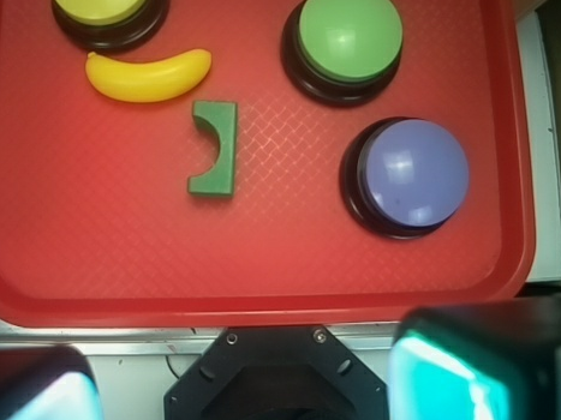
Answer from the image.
1. How far off is point (458, 69) from point (282, 301)?
(A) 22 cm
(B) 5 cm
(C) 10 cm
(A) 22 cm
2. Roughly how far is point (329, 359) from point (556, 268) in the actual scene?
(A) 20 cm
(B) 29 cm
(A) 20 cm
3. the depth at point (458, 69)?
(A) 19 cm
(B) 52 cm
(C) 31 cm
(C) 31 cm
4. How far from the camera would you say point (556, 268) is?
(A) 32 cm
(B) 19 cm
(A) 32 cm
5. What distance separates point (346, 239) from the camera?
(A) 16 cm
(B) 29 cm
(B) 29 cm
